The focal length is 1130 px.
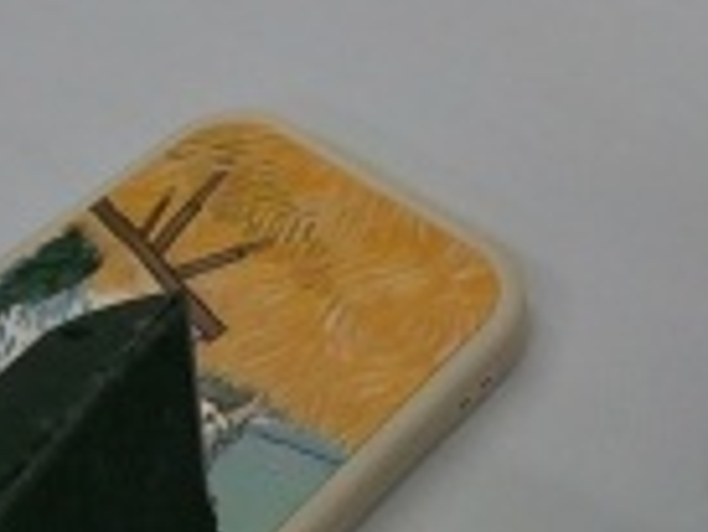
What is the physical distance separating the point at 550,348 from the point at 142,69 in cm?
11.6

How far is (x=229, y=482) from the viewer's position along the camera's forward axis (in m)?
0.17

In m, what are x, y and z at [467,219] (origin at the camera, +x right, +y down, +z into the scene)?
(0.022, -0.009, 0.211)

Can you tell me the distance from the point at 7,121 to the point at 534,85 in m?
0.11

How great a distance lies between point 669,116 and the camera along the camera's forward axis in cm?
22.0

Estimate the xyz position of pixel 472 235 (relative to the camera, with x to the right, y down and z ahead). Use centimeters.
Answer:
(2.1, -0.5, 19.4)

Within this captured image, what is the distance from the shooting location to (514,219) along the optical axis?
209mm

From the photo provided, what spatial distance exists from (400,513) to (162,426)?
0.289ft

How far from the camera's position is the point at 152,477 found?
0.09 metres

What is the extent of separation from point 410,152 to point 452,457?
70 millimetres

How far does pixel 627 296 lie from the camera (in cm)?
19.3

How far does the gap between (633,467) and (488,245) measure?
0.149 ft

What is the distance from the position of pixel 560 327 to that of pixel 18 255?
0.10 metres

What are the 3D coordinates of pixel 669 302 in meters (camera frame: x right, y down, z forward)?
(0.056, 0.006, 0.191)

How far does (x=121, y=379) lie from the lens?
0.09 m

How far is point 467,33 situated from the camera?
246 mm

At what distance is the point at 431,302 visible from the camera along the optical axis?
185mm

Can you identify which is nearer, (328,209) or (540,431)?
(540,431)

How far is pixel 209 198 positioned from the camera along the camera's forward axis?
207mm
